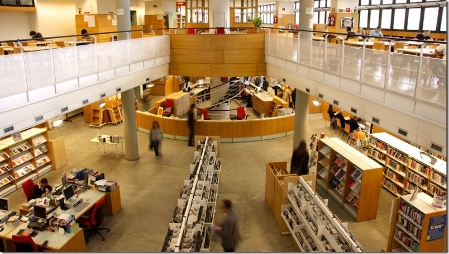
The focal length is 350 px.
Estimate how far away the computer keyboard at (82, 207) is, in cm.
864.8
